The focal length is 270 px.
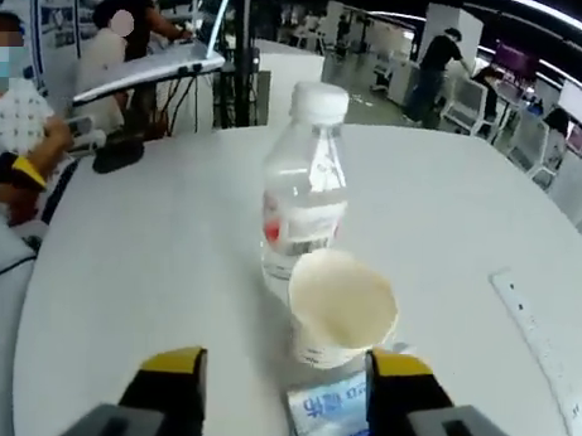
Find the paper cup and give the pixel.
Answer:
(341, 303)

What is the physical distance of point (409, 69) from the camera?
10.147 ft

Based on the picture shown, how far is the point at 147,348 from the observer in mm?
180

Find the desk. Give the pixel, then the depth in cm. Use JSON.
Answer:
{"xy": [121, 295], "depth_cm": 21.2}

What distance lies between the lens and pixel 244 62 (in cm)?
50.3

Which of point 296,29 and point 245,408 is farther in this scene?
point 296,29

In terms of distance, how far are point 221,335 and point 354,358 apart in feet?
0.372

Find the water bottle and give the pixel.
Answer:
(306, 195)

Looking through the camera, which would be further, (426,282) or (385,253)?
(385,253)

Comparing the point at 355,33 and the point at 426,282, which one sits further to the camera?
the point at 355,33

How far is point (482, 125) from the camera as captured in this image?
196.3 centimetres

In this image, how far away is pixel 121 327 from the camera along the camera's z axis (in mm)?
189

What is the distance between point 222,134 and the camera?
48.1cm

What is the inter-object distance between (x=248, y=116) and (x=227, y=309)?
0.521 m

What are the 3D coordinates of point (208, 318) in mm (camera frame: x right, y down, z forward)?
(-71, 87, 211)

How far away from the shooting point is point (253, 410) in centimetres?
15.6

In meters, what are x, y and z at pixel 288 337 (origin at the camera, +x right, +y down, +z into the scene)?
(-0.002, 0.100, 0.207)

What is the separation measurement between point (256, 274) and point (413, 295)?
16.4cm

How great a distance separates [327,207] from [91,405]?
0.245m

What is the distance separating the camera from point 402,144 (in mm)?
541
